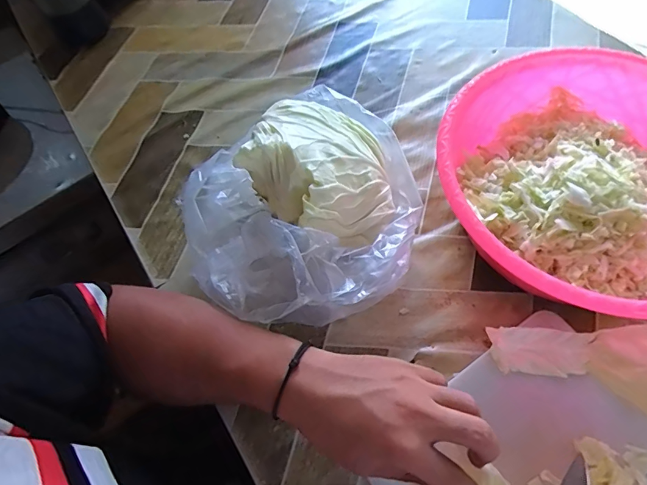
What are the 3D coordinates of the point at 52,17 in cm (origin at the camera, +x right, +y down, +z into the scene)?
(-33.1, -27.6, 52.2)

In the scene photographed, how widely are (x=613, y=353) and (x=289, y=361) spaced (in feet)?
0.778

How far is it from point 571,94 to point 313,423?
0.366 meters

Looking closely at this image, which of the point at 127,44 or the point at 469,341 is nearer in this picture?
the point at 469,341

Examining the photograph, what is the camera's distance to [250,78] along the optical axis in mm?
505

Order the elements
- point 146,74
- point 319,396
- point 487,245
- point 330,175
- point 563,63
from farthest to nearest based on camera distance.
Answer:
point 146,74
point 563,63
point 330,175
point 487,245
point 319,396

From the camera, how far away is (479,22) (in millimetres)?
524

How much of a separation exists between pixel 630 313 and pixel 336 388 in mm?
191

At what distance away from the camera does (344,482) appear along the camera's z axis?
30.3 centimetres

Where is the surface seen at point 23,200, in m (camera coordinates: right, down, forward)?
(-0.479, -0.067, 0.682)

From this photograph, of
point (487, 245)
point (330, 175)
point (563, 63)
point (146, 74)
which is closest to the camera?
point (487, 245)

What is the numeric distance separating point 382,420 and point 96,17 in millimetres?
591

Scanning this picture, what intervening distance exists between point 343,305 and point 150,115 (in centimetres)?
33.2

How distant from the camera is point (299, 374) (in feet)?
0.879

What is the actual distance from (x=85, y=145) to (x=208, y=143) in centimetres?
14.4

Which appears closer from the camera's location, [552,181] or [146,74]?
[552,181]

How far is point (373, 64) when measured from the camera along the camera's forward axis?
0.504 meters

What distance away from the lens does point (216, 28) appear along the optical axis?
543 millimetres

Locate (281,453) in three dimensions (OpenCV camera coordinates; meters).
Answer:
(-0.031, 0.160, 0.316)

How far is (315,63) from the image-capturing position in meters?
0.511

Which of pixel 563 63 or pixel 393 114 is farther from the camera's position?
pixel 393 114

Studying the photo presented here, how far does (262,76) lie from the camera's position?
0.507 meters

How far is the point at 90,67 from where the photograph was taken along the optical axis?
0.538 metres
